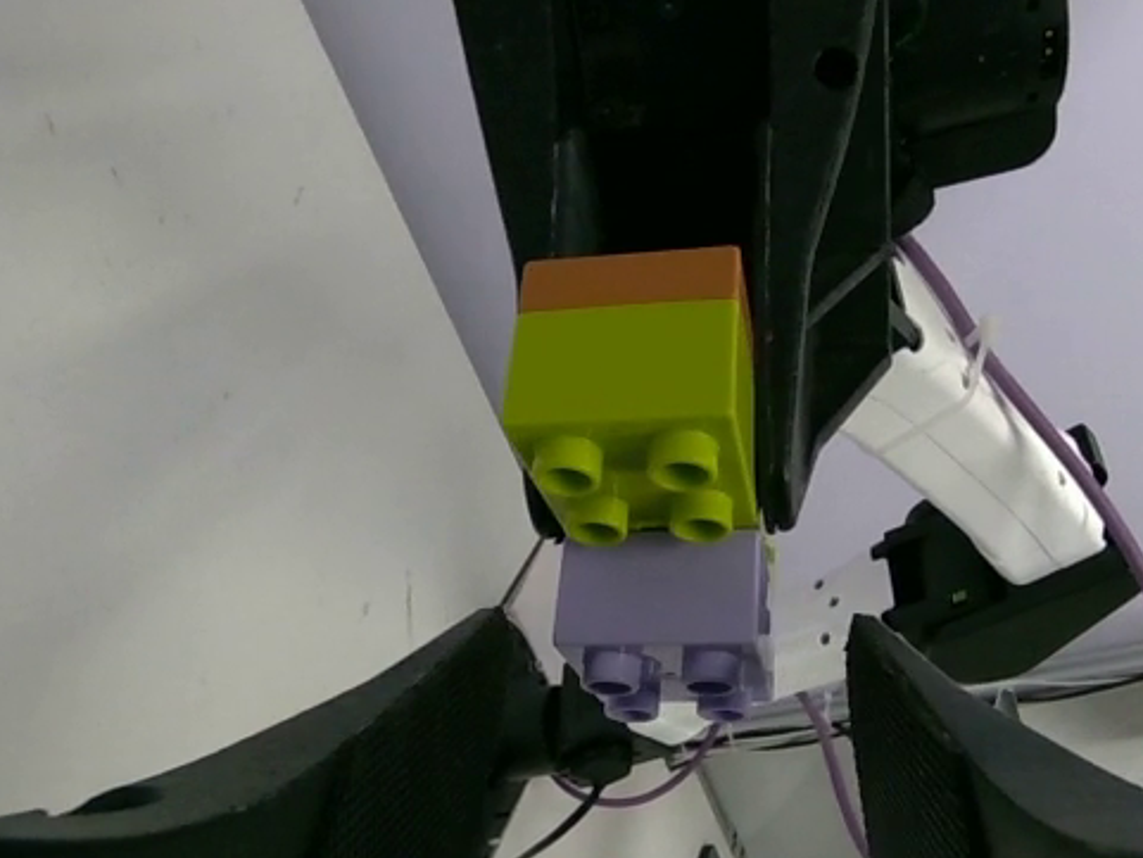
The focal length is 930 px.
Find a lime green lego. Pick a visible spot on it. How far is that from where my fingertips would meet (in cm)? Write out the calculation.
Where the fingertips would meet: pixel (672, 625), depth ≈ 14.9 cm
Lime green lego: pixel (630, 400), depth ≈ 12.1 cm
Forward = object depth − fingertip depth = 12.1 − 14.9 = -2.8 cm
Right of the fingertips ≈ -0.4 cm
Down from the fingertips ≈ -3.2 cm
Distance = √(forward² + right² + down²) = √((-2.8)² + (-0.4)² + (-3.2)²) = 4.3 cm
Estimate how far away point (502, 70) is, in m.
0.17
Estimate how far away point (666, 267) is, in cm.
13.0
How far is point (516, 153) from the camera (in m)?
0.17
